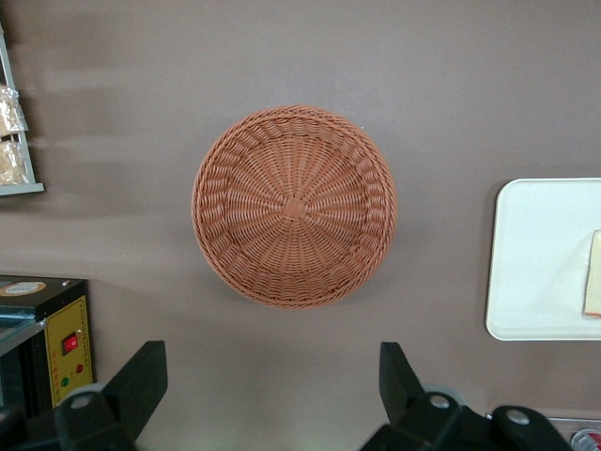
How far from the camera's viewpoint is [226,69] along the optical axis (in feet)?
1.764

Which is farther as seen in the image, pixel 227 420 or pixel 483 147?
pixel 227 420

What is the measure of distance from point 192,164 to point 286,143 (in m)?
0.151

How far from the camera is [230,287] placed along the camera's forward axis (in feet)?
1.972

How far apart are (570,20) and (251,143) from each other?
0.483m

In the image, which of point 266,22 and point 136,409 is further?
point 266,22

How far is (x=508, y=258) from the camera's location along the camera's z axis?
0.579m

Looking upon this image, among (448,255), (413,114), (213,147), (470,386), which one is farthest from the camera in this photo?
(470,386)

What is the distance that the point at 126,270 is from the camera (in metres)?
0.601

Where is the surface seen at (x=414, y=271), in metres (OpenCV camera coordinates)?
(0.180, 0.066, 0.589)

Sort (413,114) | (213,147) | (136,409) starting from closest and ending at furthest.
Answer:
1. (136,409)
2. (213,147)
3. (413,114)

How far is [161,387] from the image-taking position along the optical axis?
0.469ft

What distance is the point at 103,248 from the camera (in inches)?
23.44

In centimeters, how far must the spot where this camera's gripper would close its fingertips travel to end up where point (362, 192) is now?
41.6

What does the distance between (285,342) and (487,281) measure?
34.8 centimetres

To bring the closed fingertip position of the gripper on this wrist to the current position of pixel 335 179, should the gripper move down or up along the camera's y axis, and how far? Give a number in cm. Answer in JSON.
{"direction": "up", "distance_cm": 12.9}

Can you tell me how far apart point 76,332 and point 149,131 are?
1.107 ft

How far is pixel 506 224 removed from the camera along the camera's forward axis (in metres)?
0.568

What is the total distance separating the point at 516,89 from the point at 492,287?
12.02 inches

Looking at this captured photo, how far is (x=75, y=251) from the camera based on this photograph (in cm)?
59.8

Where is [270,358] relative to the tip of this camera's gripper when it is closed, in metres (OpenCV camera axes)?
(-0.043, 0.168, 0.462)

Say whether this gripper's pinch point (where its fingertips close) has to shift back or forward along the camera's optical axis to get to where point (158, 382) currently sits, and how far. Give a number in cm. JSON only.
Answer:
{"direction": "back", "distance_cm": 2.3}

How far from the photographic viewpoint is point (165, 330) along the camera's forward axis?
24.43 inches

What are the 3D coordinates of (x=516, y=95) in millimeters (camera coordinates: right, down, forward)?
(315, -199, 533)

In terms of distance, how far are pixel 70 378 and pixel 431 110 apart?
685mm

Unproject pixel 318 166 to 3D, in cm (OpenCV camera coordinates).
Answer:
(2.4, -9.6, 54.8)

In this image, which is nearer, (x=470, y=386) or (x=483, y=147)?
(x=483, y=147)
